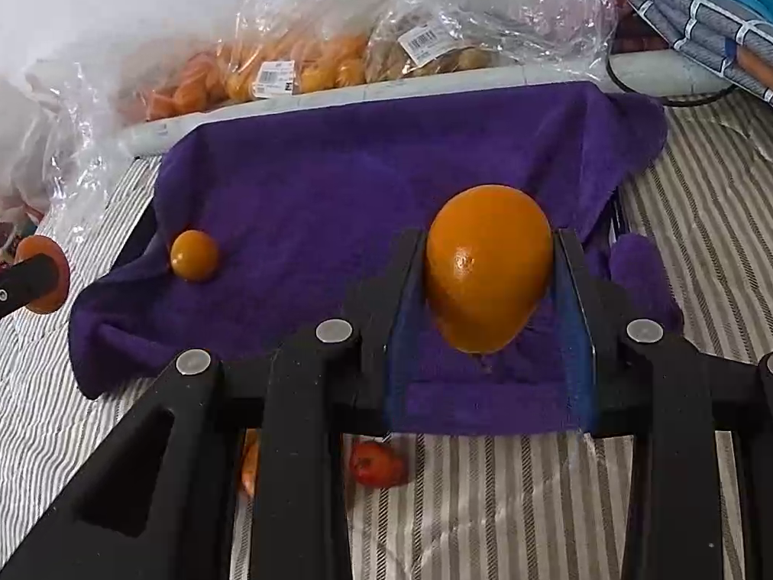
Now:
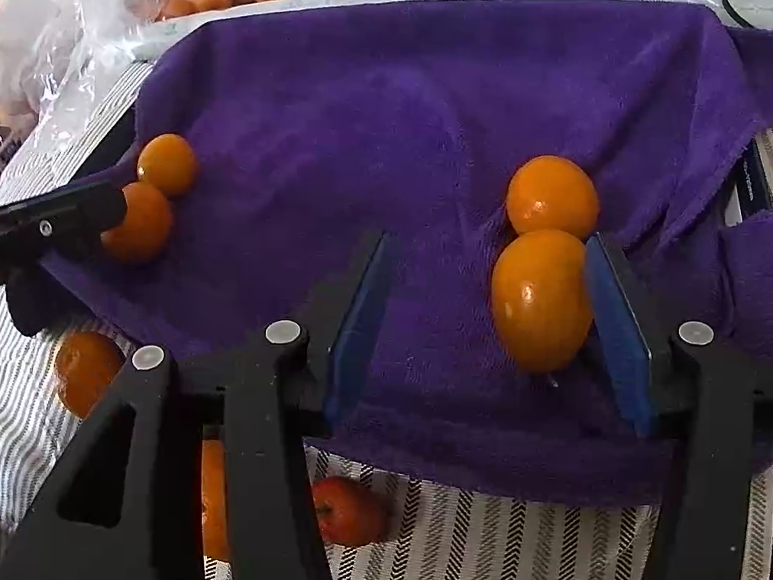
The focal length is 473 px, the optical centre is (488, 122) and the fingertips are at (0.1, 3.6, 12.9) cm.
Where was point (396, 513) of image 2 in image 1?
[411, 461]
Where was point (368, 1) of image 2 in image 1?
[332, 103]
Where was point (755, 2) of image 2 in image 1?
[636, 65]
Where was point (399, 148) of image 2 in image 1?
[373, 215]
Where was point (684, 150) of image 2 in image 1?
[576, 194]
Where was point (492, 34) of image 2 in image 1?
[431, 121]
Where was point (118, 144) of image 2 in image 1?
[142, 236]
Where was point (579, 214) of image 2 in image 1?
[515, 241]
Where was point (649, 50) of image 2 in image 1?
[549, 120]
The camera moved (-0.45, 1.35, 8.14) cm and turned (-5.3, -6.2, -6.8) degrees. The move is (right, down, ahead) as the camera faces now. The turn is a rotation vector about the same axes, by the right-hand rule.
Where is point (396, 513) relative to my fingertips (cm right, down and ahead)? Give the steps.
Match in image 1: (411, 461)
Lens distortion: too large to triangulate
Depth ≈ 10.1 cm
Right of the camera ≈ -2.7 cm
Down from the camera ≈ 11.5 cm
From the fingertips = (right, down, depth) − fingertips = (-2.7, 11.5, 10.1) − (0.1, 3.6, 12.9) = (-2.8, 7.9, -2.8) cm
Would closing now pinch that exact spot? no
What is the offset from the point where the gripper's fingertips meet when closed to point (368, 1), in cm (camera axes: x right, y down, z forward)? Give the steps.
Match in image 1: (332, 103)
Lens distortion: too large to triangulate
Depth ≈ 27.2 cm
Right of the camera ≈ -7.2 cm
Down from the camera ≈ -7.3 cm
From the fingertips = (right, down, depth) − fingertips = (-7.2, -7.3, 27.2) − (0.1, 3.6, 12.9) = (-7.3, -10.9, 14.3) cm
Would closing now pinch that exact spot? no
